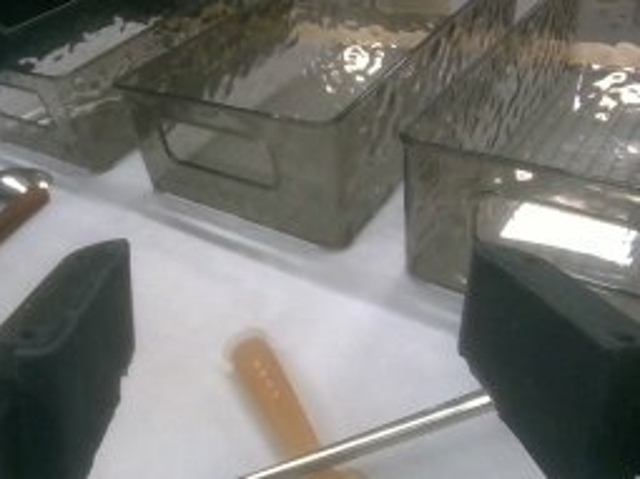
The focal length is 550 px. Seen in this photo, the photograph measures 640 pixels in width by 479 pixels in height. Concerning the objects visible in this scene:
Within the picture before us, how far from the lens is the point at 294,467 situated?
0.191 metres

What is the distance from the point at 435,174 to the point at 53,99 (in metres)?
0.264

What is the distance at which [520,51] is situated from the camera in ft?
1.052

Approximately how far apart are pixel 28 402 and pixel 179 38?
15.56 inches

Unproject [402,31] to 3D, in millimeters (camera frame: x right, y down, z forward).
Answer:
(69, -179, 480)

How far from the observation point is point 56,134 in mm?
378

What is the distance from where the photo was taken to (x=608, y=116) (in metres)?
0.365

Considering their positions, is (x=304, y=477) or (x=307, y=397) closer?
(x=304, y=477)

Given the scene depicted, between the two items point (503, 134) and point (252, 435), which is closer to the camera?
point (252, 435)

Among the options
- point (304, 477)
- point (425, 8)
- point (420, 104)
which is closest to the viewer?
point (304, 477)

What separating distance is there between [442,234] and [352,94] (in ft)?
0.716

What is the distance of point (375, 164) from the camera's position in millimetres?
293

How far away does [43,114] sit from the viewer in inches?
14.64

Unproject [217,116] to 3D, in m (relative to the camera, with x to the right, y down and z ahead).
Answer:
(-0.053, -0.063, 0.275)

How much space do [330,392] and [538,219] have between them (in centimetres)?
11.9

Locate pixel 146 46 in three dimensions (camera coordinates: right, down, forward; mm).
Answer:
(-126, -141, 384)

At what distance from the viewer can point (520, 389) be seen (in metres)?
0.089

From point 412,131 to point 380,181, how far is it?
71 millimetres

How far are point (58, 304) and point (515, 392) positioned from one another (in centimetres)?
7.1

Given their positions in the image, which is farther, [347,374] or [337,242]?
[337,242]

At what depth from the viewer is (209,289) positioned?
0.280 metres

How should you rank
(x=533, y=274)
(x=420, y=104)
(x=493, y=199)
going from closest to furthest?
(x=533, y=274)
(x=493, y=199)
(x=420, y=104)

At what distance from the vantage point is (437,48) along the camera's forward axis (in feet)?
1.039
